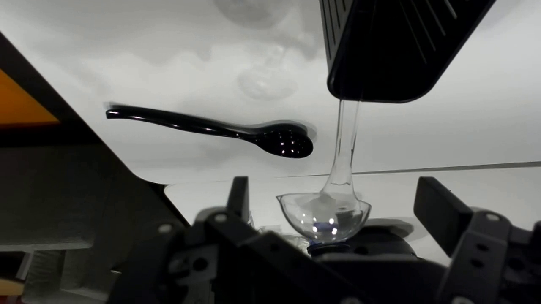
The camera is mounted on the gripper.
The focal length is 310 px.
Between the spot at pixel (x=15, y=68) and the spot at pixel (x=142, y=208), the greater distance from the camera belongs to the spot at pixel (x=142, y=208).
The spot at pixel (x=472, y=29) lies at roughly 149 mm from the camera.
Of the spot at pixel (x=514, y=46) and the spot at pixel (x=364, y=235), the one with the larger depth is the spot at pixel (x=364, y=235).
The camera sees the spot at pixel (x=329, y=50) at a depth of 183 mm.
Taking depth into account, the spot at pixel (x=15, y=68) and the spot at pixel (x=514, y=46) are 1586 mm apart.
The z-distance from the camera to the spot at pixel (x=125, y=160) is 448 mm.
